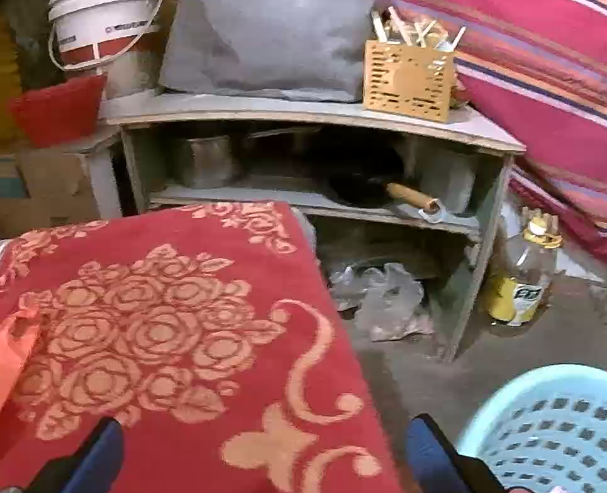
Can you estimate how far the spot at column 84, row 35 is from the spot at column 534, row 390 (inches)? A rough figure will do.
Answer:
About 40 inches
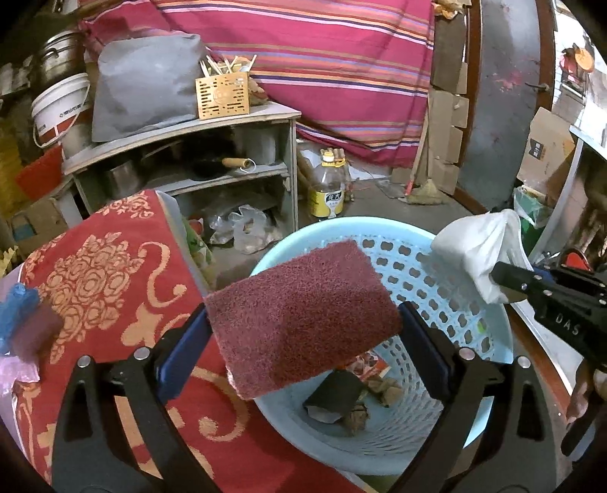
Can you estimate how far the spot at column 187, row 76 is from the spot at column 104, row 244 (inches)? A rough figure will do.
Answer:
About 22 inches
